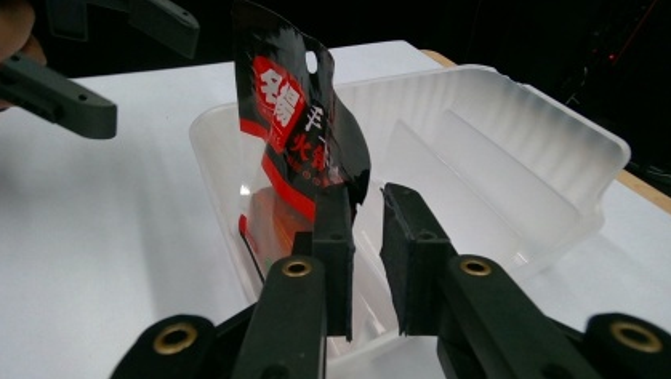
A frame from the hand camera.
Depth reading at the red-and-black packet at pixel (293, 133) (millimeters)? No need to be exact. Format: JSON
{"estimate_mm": 125}
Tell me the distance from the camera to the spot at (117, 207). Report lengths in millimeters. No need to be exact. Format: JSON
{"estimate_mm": 258}
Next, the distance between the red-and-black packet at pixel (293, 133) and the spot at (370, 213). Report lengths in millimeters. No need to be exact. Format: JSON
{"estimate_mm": 154}
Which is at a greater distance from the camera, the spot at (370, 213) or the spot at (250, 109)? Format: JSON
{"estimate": "spot at (370, 213)"}
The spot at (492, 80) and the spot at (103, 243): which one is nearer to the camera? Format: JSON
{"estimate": "spot at (103, 243)"}
